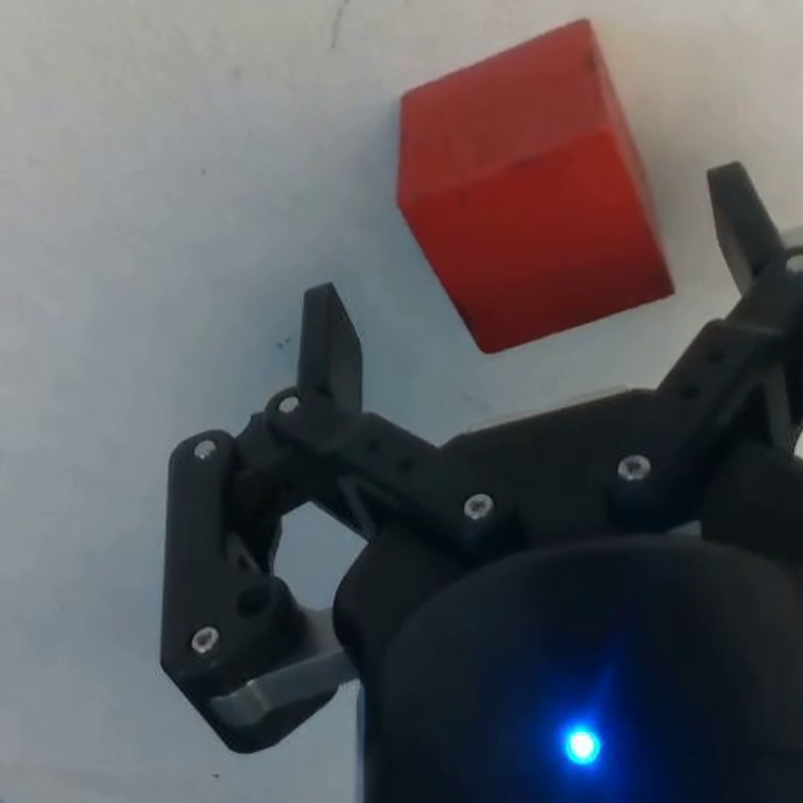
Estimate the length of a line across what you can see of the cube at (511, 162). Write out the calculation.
True span ≈ 6.7 cm
Edges: (475, 64), (573, 327)
Apparent span = √((573 − 475)² + (327 − 64)²) = 281 px
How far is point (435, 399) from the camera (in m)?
0.343
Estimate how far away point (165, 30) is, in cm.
26.1
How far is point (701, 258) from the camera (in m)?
0.301
